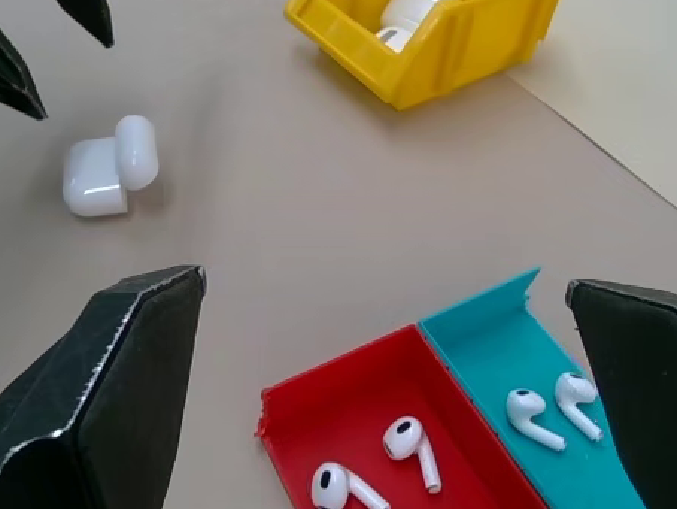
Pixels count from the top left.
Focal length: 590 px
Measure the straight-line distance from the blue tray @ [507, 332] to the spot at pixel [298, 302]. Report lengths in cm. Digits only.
10.3

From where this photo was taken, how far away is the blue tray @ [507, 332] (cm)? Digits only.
28.6

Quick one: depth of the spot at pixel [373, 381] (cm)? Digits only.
26.1

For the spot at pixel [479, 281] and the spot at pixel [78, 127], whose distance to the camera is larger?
spot at pixel [78, 127]

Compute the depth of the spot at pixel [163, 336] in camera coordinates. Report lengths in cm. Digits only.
8.0

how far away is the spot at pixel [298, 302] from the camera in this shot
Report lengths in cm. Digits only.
29.2

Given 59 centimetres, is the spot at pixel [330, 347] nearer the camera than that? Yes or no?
yes

